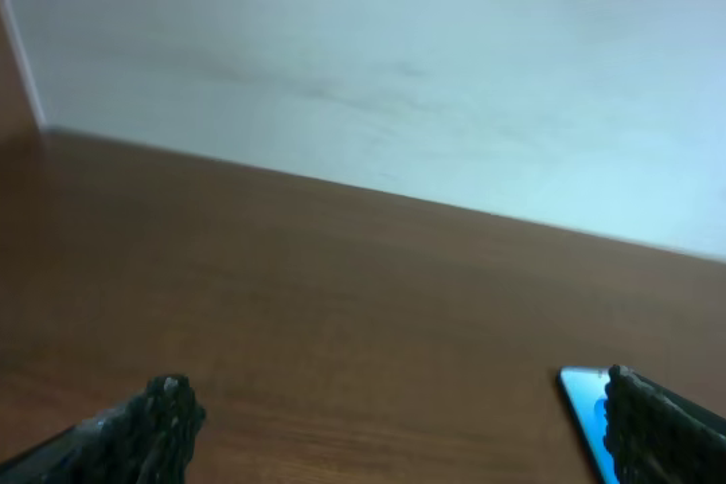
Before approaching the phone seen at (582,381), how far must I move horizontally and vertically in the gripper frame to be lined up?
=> 14.2 centimeters to the right / 18.2 centimeters down.
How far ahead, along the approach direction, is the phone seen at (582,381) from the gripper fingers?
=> 19.5 centimeters.
